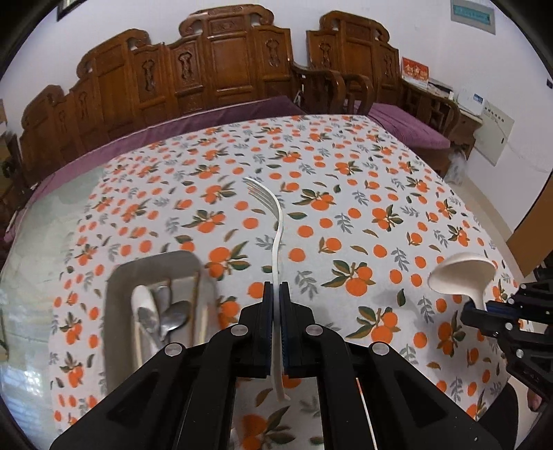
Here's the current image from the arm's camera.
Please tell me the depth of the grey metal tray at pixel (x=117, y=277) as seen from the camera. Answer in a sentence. The depth is 19.4 centimetres.
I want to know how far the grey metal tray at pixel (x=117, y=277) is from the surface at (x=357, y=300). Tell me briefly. About 28.2 centimetres, straight-line.
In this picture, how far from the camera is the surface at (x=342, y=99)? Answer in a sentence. It's 61.0 centimetres away.
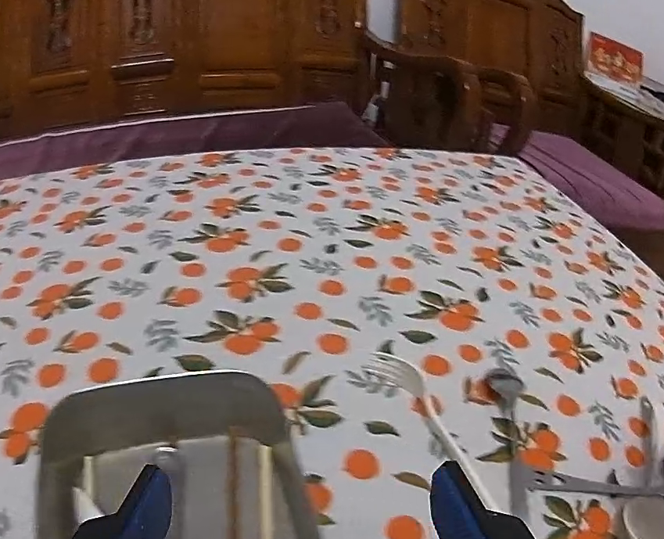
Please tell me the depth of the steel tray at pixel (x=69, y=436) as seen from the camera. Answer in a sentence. The depth is 21.4 centimetres.
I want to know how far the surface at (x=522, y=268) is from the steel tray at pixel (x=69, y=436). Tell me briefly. About 43.5 centimetres, straight-line.
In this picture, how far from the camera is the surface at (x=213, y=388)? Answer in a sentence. It's 24.3 centimetres away.
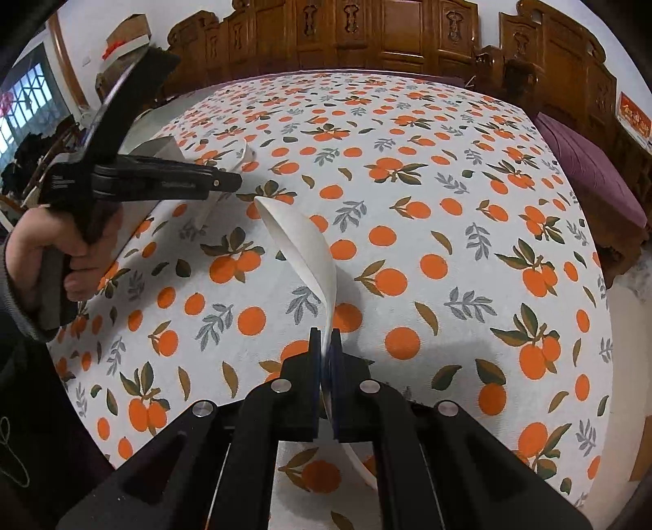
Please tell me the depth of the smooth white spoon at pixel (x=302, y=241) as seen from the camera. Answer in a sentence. The depth is 12.5 centimetres.
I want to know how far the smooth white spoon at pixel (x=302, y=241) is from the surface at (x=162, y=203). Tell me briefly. About 24.8 centimetres, straight-line.
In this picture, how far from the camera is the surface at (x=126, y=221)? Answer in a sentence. It's 22.6 centimetres away.
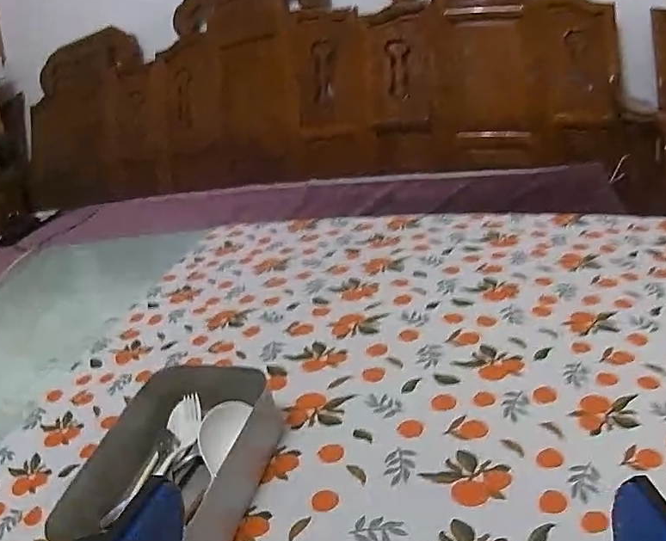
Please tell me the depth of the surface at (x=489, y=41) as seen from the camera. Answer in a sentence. The depth is 129.4 centimetres.
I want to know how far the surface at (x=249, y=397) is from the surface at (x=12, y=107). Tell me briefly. About 220.5 centimetres, straight-line.
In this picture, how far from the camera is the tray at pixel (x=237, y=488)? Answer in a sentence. It's 35.6 centimetres away.
